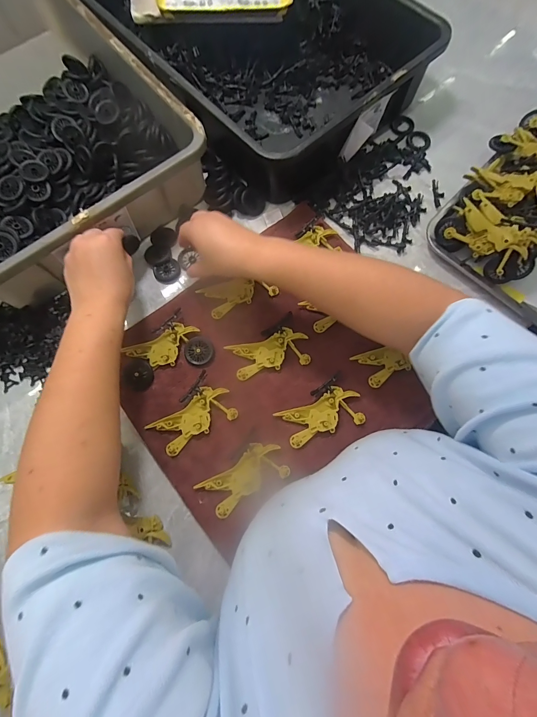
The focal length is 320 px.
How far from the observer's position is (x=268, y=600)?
0.750 ft

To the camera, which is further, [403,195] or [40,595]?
[403,195]

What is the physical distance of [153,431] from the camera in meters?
0.399

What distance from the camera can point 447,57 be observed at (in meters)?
0.617

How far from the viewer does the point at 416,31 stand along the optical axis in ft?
1.605

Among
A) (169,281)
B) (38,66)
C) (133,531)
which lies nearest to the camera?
(133,531)

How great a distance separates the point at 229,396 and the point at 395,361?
0.221m

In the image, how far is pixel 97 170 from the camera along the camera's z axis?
479 millimetres

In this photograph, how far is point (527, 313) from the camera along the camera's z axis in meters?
0.429

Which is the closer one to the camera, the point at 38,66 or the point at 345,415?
the point at 345,415

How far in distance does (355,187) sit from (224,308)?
0.943 ft

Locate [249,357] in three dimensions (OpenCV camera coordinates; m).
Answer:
(-0.026, -0.001, 0.420)

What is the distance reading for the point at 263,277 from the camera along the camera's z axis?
13.20 inches

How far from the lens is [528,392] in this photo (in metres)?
0.222

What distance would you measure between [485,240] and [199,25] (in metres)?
0.547

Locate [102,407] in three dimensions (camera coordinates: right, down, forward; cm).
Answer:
(-15.2, 4.5, 29.1)

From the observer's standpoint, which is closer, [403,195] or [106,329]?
[106,329]

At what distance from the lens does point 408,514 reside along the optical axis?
234 mm

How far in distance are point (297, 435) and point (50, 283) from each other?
0.391 meters

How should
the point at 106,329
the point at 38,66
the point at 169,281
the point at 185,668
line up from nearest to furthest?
the point at 185,668 → the point at 106,329 → the point at 169,281 → the point at 38,66

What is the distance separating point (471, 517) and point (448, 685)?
9.1 centimetres

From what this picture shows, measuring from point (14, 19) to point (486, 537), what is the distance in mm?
995

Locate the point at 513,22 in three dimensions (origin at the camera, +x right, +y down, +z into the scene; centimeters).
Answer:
(46.6, -63.7, 60.4)
